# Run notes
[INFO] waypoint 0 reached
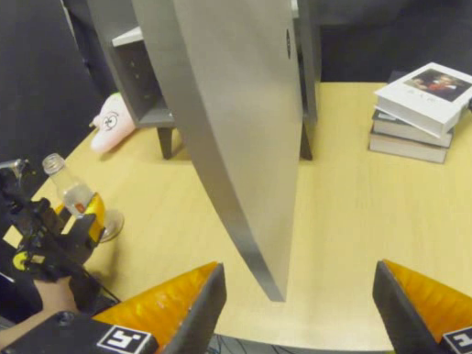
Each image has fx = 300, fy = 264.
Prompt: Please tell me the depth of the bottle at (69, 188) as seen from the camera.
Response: ~0.376 m

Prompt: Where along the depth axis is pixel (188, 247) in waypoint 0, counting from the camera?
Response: ~0.458 m

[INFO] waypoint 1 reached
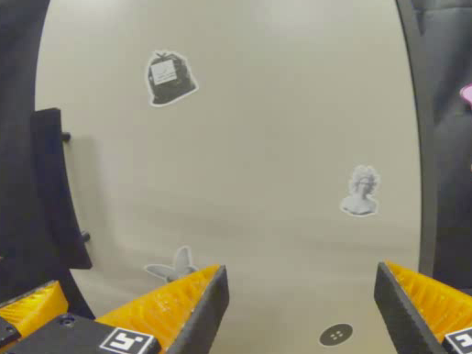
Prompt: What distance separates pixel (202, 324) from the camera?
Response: ~0.110 m

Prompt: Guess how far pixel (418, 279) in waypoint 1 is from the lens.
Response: ~0.111 m

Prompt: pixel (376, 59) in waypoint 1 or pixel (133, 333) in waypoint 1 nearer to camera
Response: Pixel (133, 333) in waypoint 1

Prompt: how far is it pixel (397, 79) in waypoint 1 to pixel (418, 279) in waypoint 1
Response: ~0.205 m

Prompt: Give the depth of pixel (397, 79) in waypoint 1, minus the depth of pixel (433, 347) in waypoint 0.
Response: 0.162 m

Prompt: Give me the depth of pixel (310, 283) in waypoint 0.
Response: ~0.362 m

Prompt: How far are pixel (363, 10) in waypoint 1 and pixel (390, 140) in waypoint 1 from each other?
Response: ~0.145 m

